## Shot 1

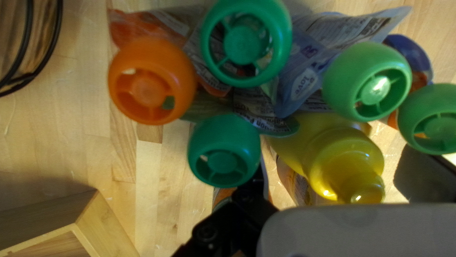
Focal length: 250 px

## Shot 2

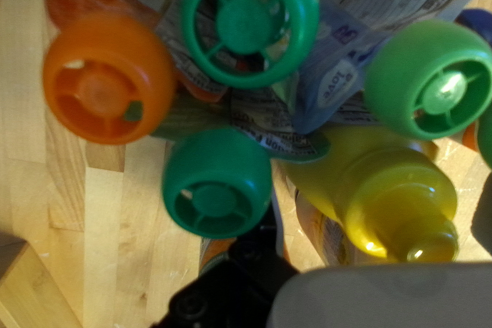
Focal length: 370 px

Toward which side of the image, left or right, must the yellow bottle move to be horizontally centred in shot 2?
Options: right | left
left
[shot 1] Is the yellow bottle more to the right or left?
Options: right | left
right
